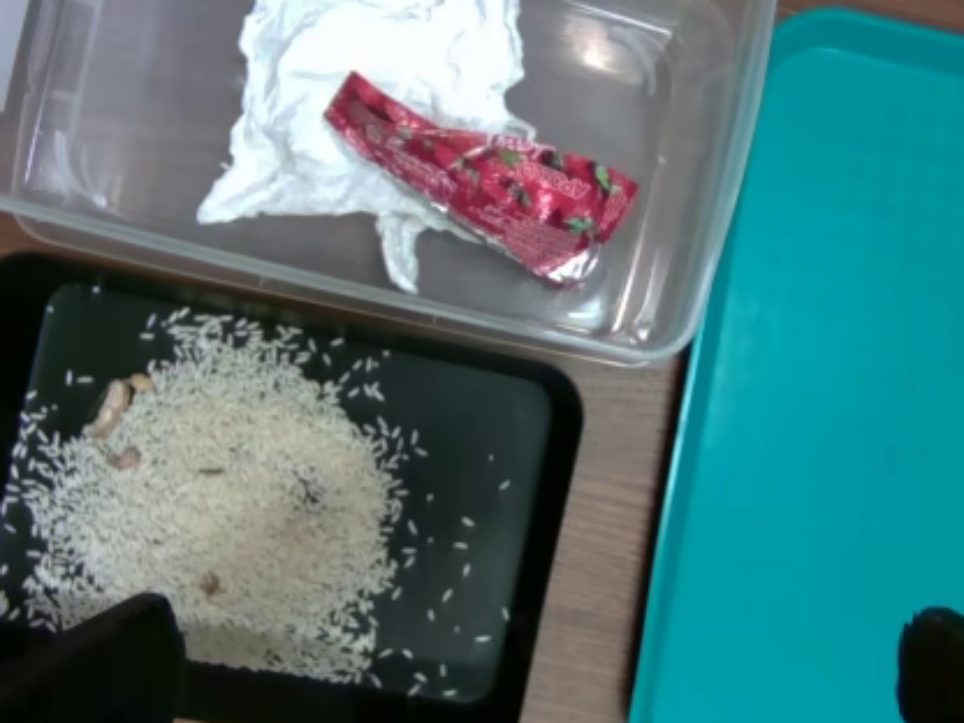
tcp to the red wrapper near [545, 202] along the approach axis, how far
267mm.
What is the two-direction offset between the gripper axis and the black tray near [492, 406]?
26mm to the left and 109mm down.
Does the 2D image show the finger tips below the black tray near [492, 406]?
Yes.
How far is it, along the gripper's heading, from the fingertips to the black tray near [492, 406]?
259mm.
